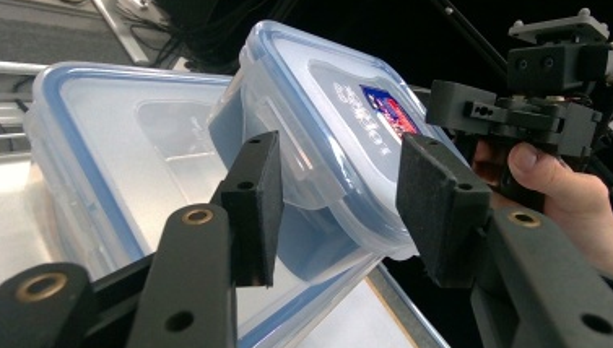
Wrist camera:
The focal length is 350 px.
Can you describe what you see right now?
Two clear plastic containers with lids, one resting on the other, are in front of my gripper's black jaws, and a hand is holding a black device on the right.
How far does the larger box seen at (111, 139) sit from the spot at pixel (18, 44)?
1.517 m.
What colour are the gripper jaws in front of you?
black
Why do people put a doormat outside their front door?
People use it to wipe dirt off their shoes before going inside.
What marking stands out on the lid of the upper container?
a red and blue label
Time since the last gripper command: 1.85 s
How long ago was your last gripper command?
My last gripper command was 1.85 seconds ago.
